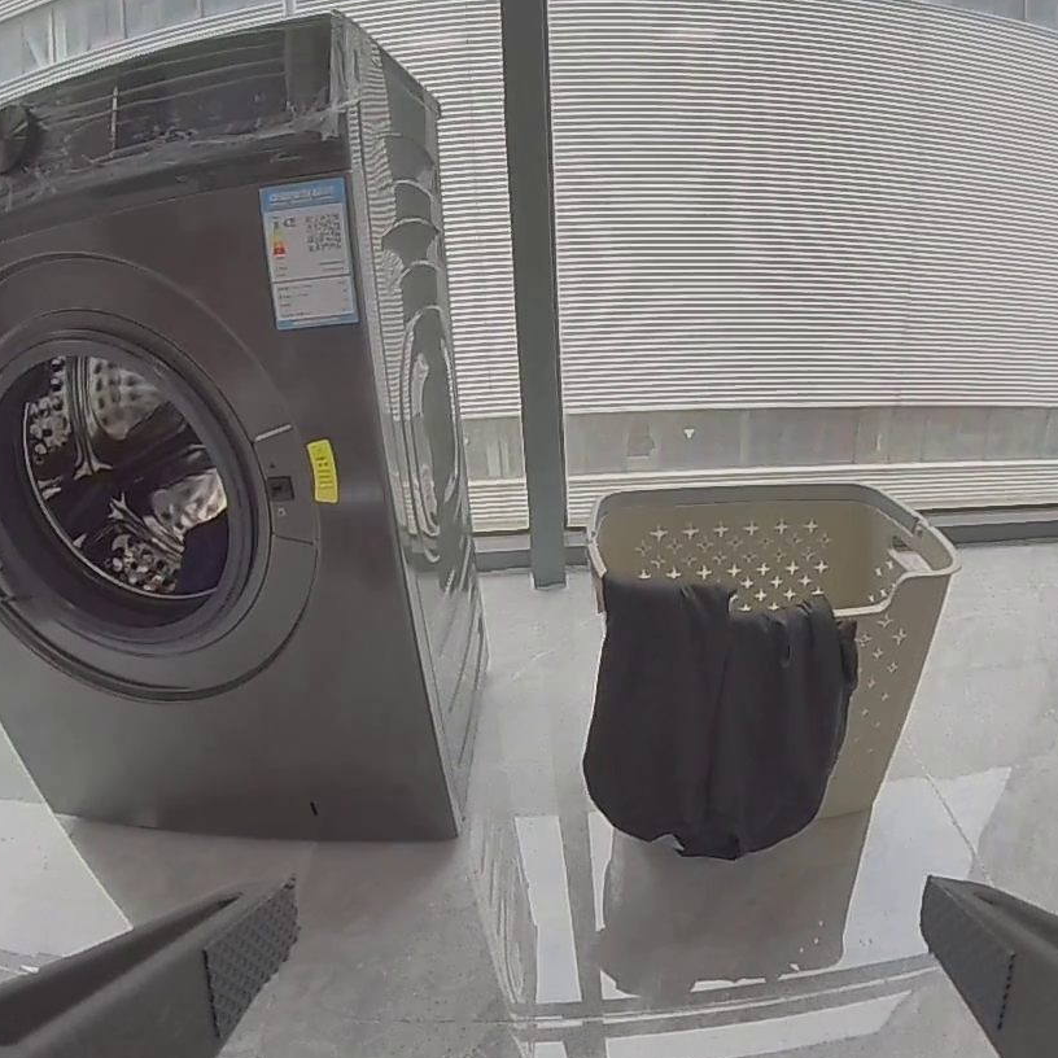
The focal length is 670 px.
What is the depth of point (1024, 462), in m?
1.459
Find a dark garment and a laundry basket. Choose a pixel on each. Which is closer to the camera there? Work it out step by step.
Dark garment: at (716, 709), depth ≈ 61.1 cm
Laundry basket: at (878, 547), depth ≈ 80.6 cm
Comparison: 61.1 < 80.6
Answer: dark garment
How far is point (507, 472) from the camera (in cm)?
135.5
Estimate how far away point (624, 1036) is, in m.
0.545
